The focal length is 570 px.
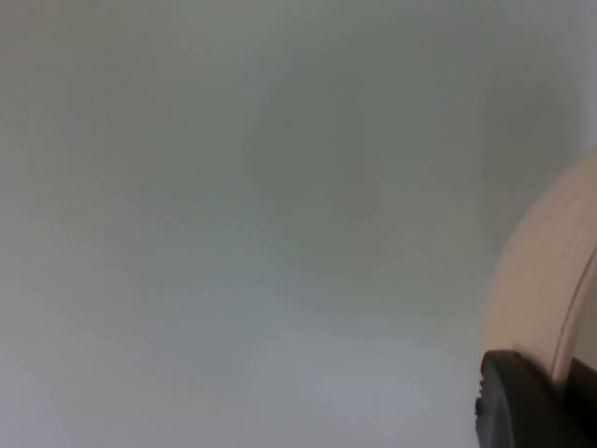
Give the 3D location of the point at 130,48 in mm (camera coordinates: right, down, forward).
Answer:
(-65, -70, 217)

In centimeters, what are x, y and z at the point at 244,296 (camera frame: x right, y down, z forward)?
(-2.4, 2.6, 23.8)

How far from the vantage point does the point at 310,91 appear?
0.761ft

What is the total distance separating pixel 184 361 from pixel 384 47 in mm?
153

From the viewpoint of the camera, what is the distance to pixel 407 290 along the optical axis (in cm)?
25.1

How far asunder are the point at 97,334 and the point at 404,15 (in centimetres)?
17.9

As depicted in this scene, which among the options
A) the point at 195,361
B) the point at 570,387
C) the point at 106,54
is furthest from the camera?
the point at 195,361

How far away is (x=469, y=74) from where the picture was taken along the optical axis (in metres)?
0.243

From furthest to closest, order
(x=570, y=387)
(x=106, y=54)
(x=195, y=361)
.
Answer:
(x=195, y=361) > (x=106, y=54) > (x=570, y=387)

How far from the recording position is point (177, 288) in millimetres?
233

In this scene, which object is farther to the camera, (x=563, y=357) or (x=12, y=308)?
(x=12, y=308)

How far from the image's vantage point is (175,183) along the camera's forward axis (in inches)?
8.93

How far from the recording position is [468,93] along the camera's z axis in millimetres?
244

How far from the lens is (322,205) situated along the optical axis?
0.239m

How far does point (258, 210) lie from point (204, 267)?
3.2 centimetres

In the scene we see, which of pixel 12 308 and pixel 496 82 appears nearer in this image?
pixel 12 308

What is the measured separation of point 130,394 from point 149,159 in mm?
96

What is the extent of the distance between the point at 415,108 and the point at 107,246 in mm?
137

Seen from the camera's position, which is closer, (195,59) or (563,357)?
(563,357)

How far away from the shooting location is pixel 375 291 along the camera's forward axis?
0.816ft

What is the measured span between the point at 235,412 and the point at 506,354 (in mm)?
155

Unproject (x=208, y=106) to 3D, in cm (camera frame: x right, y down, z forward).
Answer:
(-3.7, -5.0, 22.5)

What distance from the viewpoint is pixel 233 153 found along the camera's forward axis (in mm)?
230
